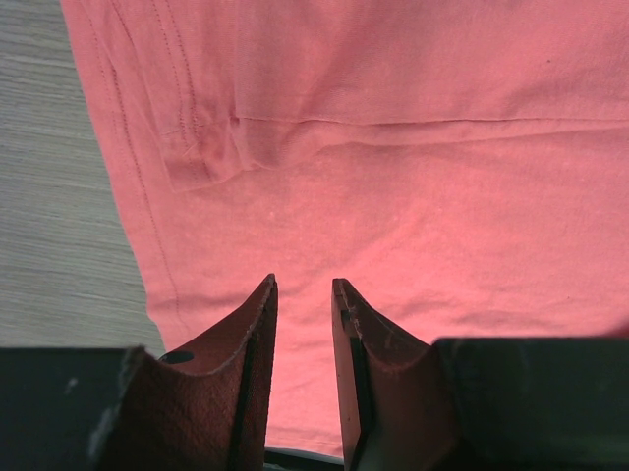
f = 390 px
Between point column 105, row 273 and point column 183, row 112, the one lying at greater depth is point column 105, row 273.
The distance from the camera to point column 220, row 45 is 6.9 in.
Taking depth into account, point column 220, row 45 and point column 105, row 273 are 6.5 in apart.
